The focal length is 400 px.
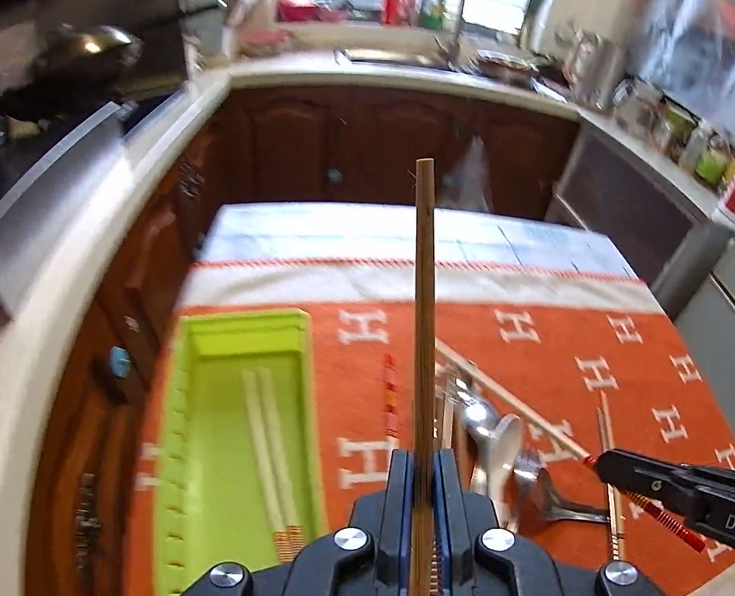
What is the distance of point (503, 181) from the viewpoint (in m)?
1.245

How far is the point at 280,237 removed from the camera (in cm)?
51.5

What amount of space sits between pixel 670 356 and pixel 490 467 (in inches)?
13.54

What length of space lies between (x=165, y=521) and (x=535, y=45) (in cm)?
191.2

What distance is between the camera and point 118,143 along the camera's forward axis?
470 millimetres

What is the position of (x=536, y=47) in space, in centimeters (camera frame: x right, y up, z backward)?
(67.7, 113.4, -137.1)

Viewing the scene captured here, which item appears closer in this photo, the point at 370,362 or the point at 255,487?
the point at 255,487

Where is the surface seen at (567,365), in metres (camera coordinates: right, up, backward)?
(0.217, -0.069, -0.390)

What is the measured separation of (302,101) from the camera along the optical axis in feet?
3.310

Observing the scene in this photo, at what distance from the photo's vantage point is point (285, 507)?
0.261 m

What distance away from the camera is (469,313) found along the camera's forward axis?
0.434 meters

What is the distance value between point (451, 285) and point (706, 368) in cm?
68.5

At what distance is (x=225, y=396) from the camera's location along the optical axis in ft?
1.079

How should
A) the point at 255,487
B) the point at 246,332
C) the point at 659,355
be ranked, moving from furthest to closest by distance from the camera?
1. the point at 659,355
2. the point at 246,332
3. the point at 255,487

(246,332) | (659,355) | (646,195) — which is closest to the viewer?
(246,332)

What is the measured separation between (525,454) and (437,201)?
1.078m

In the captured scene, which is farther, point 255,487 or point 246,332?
point 246,332

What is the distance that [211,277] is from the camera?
17.49 inches

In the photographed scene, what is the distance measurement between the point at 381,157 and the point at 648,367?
3.163ft

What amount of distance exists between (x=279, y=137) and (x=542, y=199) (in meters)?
0.905

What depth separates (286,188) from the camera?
1182mm

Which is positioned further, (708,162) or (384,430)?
(708,162)

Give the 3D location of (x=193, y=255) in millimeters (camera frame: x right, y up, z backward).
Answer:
(-364, 99, -777)
